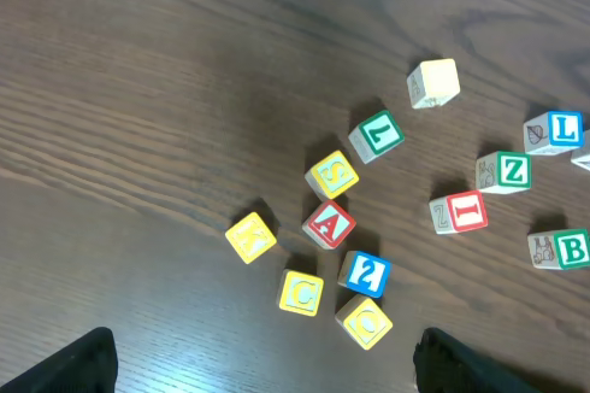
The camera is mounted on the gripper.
If a tracker's offset is estimated x minus true x (rightward positive), and it put the estimate on the block at pixel (363, 320) when the truth was the yellow cube at pixel (251, 236), is the offset positive or negative?

positive

Sliding the yellow cube at pixel (251, 236) away from the block at pixel (363, 320)? Push it left or right, as the camera sees it?

left

Scanning upward from the bottom edge of the image, which of the block at pixel (363, 320) or the yellow cube at pixel (251, 236) do you hit first?

the block

